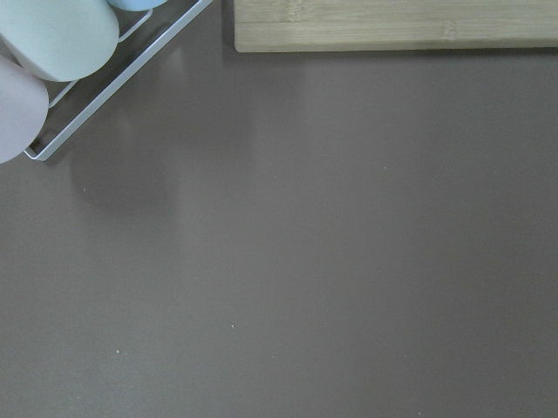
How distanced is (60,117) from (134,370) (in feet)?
0.805

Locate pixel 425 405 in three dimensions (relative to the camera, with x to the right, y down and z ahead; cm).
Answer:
(13.4, 17.9, 37.4)

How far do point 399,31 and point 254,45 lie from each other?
127 mm

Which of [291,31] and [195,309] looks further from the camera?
[195,309]

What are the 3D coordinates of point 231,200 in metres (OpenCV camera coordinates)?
(-0.044, -0.010, 0.374)

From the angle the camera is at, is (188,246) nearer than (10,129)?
No

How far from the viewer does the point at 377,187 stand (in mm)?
371

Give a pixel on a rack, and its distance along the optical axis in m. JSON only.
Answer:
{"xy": [98, 101], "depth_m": 0.366}

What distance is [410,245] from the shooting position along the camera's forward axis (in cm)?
37.1

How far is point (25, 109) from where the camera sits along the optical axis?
27.0 cm

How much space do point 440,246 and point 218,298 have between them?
210 mm

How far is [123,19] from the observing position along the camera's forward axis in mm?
365

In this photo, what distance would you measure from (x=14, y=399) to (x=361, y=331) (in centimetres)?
33.5

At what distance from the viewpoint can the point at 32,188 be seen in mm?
379

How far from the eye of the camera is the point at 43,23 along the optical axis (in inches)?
9.54

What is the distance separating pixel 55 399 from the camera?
38.3cm

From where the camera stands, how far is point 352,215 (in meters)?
0.372
